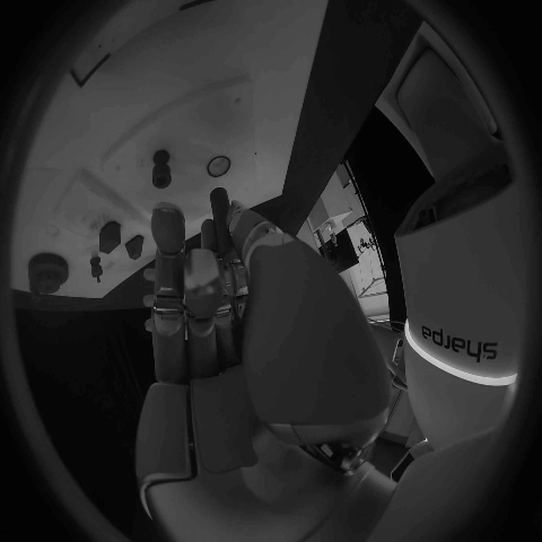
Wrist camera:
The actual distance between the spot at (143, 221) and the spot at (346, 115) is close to 24 centimetres.
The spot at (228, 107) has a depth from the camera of 8 centimetres.
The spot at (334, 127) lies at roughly 14 centimetres from the camera.
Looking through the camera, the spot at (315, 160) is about 19 centimetres away.
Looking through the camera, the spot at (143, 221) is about 13 centimetres away.
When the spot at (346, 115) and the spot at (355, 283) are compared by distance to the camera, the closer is the spot at (346, 115).
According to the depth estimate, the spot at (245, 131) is 10 centimetres from the camera.
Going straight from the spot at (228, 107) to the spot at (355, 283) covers 438 centimetres.
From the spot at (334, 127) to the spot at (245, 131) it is 11 centimetres.
